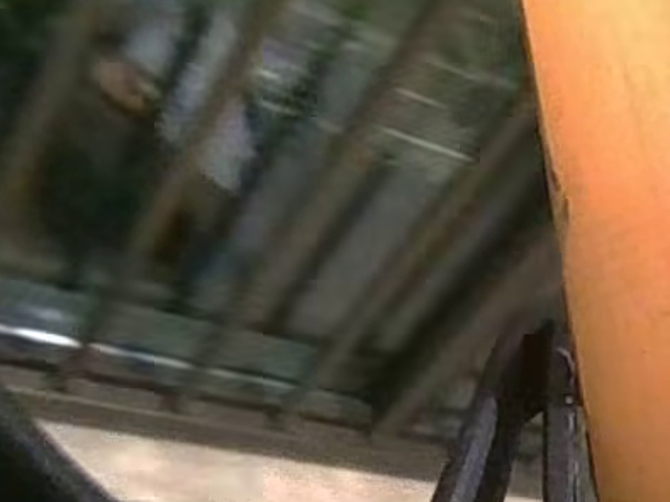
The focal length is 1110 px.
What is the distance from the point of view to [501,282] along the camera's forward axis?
4.217 ft

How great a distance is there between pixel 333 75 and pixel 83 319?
0.432m

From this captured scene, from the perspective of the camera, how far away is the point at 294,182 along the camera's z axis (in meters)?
1.182

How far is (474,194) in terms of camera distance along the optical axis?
1.208 m

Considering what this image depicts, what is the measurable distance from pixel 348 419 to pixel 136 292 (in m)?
0.352

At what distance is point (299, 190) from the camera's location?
1.191 metres

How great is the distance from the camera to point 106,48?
3.430 feet

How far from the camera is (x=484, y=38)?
106.1 centimetres

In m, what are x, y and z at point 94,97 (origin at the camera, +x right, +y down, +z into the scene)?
(-0.207, -0.136, 1.086)

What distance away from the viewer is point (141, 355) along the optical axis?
1.384 meters

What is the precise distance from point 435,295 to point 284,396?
24.8 centimetres

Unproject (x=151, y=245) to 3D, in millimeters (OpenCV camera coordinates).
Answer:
(-182, -4, 1230)

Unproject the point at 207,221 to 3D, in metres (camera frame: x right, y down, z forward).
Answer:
(-0.124, -0.029, 1.217)

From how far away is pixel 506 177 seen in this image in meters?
1.202

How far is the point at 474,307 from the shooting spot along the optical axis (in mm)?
1327
